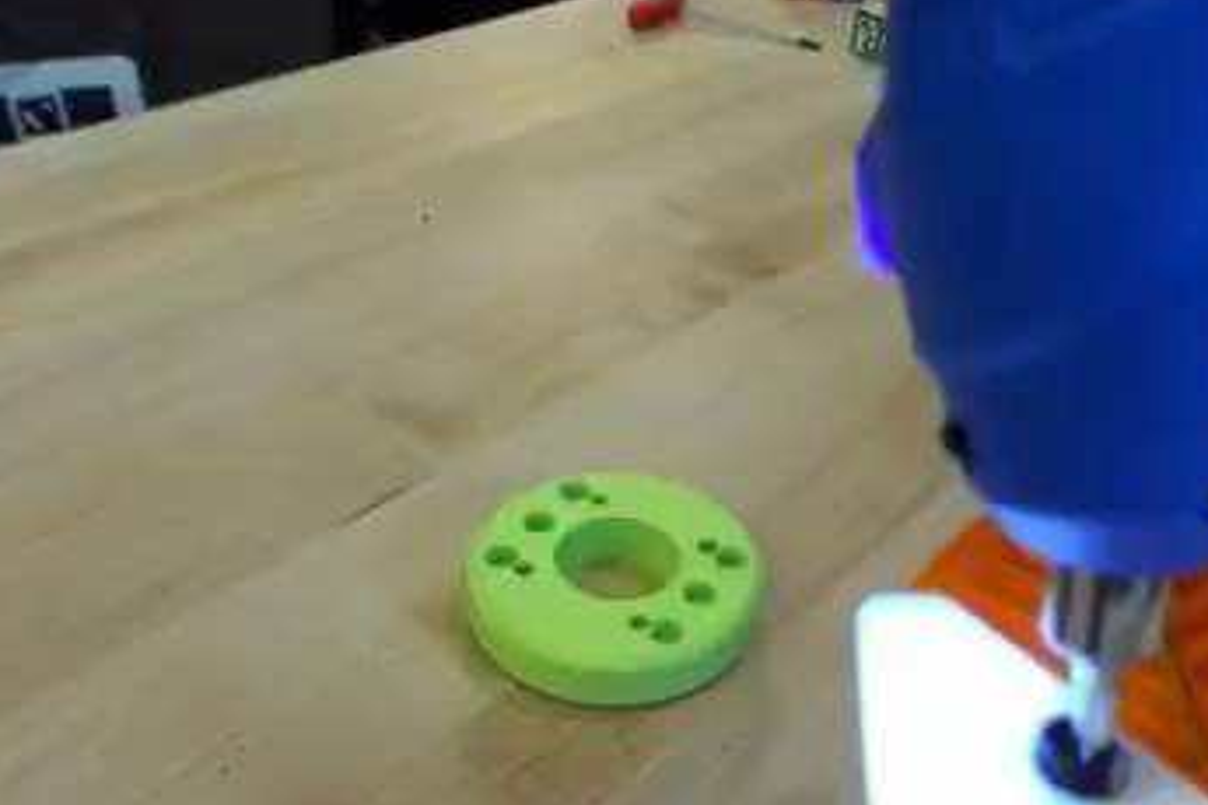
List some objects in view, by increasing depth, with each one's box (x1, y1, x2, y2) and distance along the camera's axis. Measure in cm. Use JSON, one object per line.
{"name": "green round disc", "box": [466, 472, 763, 707], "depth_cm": 39.8}
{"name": "wooden letter block", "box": [851, 4, 886, 63], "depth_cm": 82.3}

